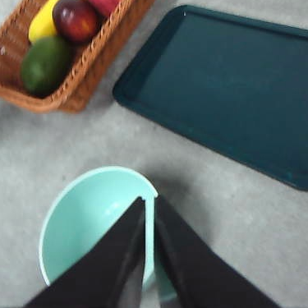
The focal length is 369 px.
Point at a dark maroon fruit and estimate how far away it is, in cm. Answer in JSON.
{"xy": [76, 18], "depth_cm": 47.9}
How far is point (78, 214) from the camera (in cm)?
36.0
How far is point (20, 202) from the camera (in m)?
0.44
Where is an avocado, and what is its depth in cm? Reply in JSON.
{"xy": [46, 64], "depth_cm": 46.3}
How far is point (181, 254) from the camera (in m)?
0.08
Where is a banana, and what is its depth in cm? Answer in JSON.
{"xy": [43, 20], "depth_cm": 51.4}
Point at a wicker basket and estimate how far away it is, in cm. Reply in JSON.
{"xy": [1, 76], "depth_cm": 53.4}
